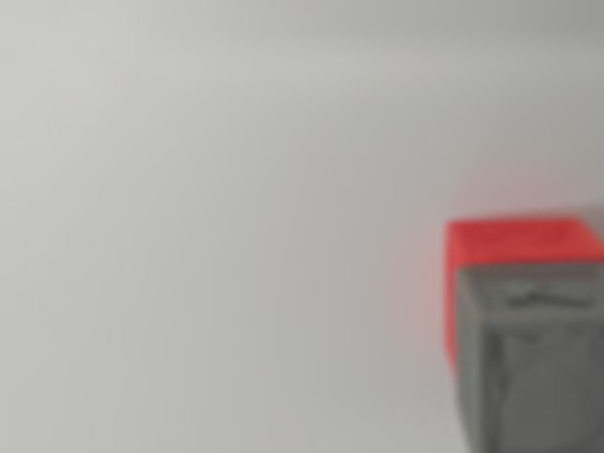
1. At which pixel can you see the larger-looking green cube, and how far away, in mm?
not in the image
2. Give a pixel on a grey cube, and its distance along the optical axis in mm.
[557, 374], 308 millimetres
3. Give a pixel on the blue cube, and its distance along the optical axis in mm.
not in this picture
4. Where in the image do you see the red cube, and how far from the camera (in mm)?
[503, 262], 356 millimetres
